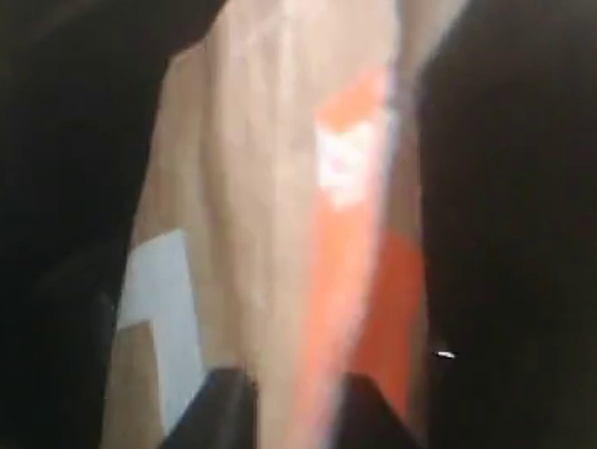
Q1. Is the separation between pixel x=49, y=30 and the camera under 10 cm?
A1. No.

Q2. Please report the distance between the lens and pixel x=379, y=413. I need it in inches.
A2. 4.0 in.

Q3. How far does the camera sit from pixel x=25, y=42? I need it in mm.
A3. 170 mm.

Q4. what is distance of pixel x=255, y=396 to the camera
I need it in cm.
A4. 10.7 cm.

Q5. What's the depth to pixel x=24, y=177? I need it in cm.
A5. 20.8 cm.

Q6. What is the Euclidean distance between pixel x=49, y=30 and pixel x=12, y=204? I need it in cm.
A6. 5.9 cm.

